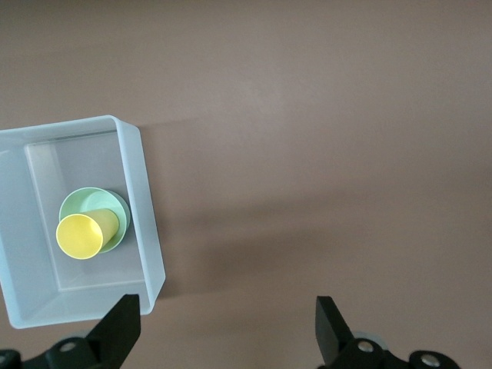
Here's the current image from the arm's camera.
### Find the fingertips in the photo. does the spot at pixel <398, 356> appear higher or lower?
Lower.

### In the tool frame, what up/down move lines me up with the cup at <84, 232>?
3.9 centimeters down.

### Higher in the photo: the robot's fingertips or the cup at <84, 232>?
The cup at <84, 232>.

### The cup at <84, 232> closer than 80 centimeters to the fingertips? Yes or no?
Yes.

